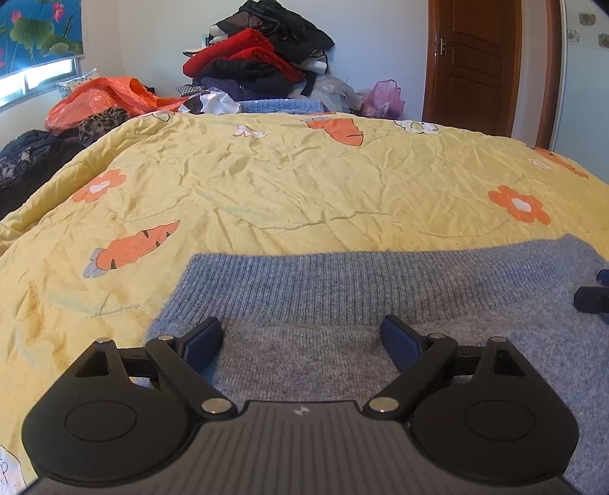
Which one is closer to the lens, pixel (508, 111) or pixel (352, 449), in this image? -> Pixel (352, 449)
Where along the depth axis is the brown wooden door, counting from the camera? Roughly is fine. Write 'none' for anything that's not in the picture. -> Approximately 160 centimeters
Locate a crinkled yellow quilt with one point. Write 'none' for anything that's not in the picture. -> (289, 190)
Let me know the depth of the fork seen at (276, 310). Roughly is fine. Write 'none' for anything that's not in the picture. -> none
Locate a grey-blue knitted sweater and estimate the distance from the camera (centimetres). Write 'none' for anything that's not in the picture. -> (381, 305), 16 centimeters
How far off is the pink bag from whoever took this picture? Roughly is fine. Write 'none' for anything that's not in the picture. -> Approximately 169 centimeters
